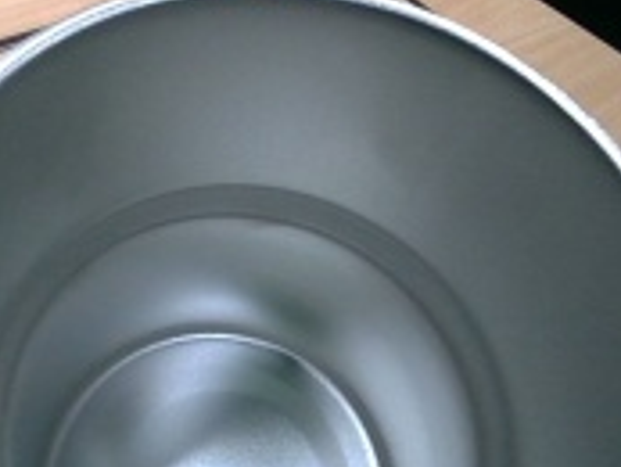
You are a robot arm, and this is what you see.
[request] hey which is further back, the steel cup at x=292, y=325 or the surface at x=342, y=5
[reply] the steel cup at x=292, y=325
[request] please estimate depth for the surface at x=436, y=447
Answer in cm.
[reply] 10.4cm
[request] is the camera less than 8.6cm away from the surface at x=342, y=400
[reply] no
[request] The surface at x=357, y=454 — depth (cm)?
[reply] 11.0cm
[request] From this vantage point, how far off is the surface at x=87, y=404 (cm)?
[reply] 10.5cm
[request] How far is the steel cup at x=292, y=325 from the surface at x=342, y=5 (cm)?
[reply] 4.7cm
